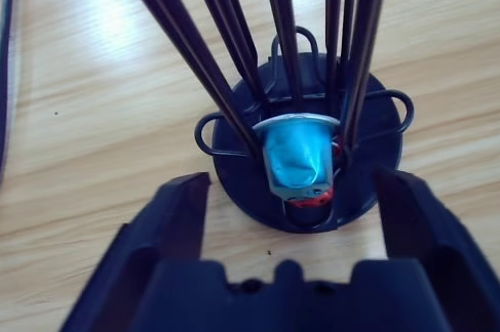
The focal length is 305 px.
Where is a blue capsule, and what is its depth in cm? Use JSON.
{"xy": [298, 158], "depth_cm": 10.7}
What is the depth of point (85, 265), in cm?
18.4
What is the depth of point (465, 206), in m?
0.167
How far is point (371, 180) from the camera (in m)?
0.168
